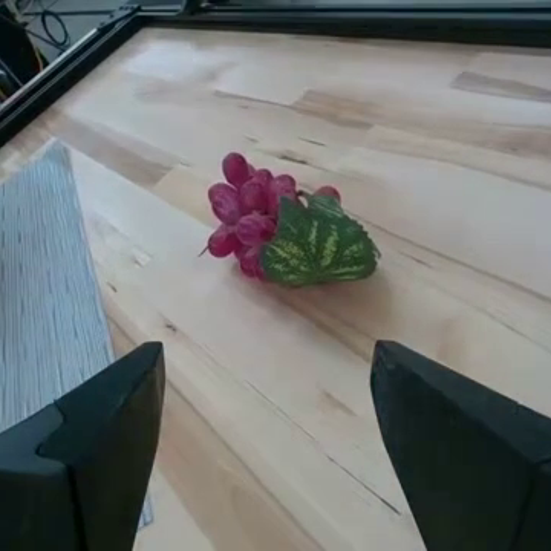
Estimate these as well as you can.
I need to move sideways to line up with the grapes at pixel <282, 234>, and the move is 1.8cm right.
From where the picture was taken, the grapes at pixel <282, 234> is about 24.6cm away.
